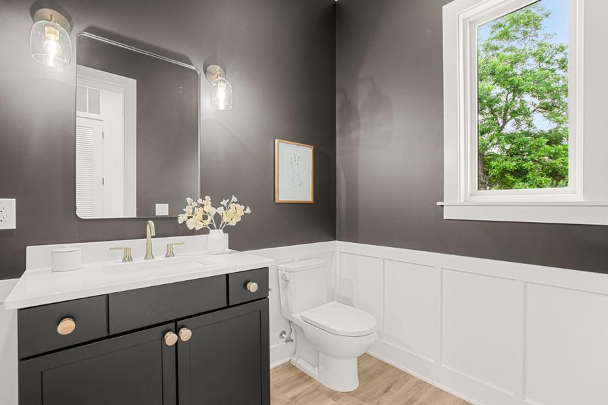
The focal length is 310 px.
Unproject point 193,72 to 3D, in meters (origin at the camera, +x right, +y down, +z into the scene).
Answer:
(-0.66, -0.77, 1.85)

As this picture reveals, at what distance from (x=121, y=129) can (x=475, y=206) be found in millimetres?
1985

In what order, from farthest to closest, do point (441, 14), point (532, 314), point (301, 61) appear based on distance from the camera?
point (301, 61) > point (441, 14) > point (532, 314)

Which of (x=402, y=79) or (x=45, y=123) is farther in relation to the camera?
(x=402, y=79)

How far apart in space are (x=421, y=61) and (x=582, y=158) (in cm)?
108

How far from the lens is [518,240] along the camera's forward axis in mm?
1671

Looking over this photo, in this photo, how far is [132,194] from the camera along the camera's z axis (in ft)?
5.36

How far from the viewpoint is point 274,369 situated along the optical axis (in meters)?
2.19

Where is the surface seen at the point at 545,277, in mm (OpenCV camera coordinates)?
(1219, 377, 1577)

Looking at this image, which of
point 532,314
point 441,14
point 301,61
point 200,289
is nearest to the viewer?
point 200,289

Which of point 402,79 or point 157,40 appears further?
point 402,79

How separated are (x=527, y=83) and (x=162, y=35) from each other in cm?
205

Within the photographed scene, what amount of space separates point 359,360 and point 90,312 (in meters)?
1.86

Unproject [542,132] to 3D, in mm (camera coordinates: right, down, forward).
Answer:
(1282, -375, 1677)

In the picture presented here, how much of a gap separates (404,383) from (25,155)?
240cm

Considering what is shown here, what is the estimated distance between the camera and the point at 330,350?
1.87m

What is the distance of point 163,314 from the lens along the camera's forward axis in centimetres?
121

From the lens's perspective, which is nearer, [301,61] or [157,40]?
[157,40]

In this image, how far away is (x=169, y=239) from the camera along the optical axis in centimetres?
172

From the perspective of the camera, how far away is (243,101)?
81.4 inches

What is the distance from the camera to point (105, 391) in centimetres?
108

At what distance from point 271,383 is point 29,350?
145 centimetres

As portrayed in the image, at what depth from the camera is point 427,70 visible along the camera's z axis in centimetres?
204
